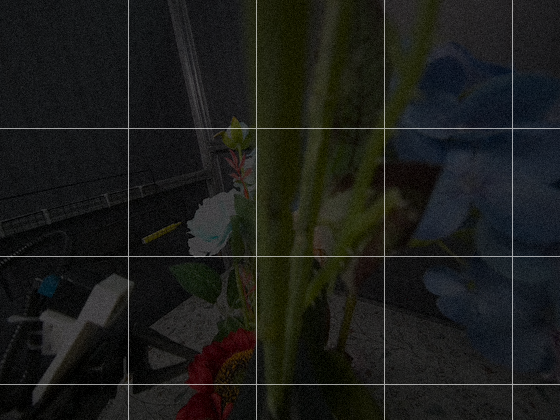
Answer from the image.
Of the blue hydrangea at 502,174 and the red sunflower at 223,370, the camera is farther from the red sunflower.
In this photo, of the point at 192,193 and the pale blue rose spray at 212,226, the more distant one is the point at 192,193.
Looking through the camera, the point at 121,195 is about 670 millimeters away.
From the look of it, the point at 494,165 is 85 millimeters from the camera.
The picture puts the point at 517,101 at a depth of 80 millimeters.
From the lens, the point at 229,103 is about 791 millimeters away.
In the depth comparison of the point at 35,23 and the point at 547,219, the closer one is the point at 547,219.
